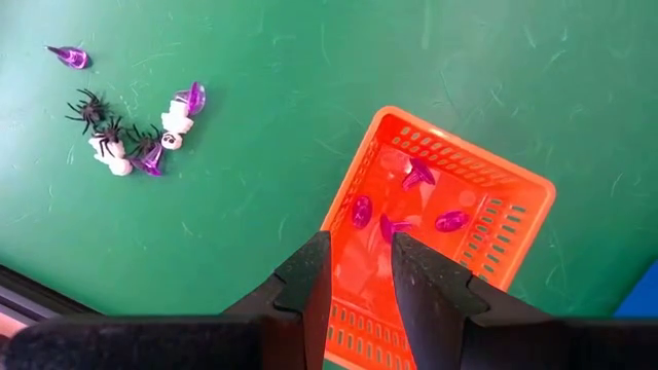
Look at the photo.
With respect to the gripper tips, the lateral displacement of the orange tray near x=514, y=185 is one hundred two millimetres to the right.
